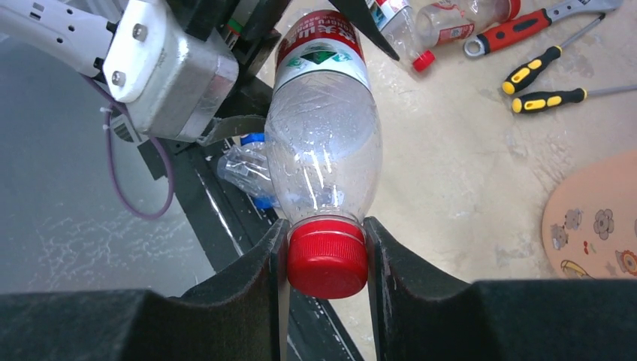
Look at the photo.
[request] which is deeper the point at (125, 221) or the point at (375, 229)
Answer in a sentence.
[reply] The point at (125, 221) is the more distant one.
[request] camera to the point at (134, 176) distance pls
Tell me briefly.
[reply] Around 52.7 centimetres.
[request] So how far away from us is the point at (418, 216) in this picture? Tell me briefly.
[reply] Approximately 48.7 centimetres.
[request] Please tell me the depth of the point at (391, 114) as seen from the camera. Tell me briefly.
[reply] Estimated at 50.9 centimetres.
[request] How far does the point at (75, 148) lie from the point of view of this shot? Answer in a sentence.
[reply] Its depth is about 54.2 centimetres.
